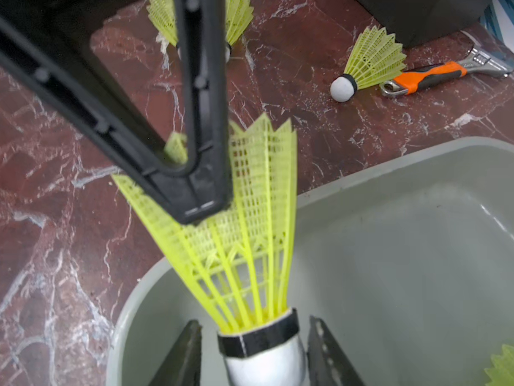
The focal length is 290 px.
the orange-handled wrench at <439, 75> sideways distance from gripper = right by 23 cm
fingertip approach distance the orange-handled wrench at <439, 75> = 30 cm
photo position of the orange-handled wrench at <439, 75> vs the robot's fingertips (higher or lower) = higher
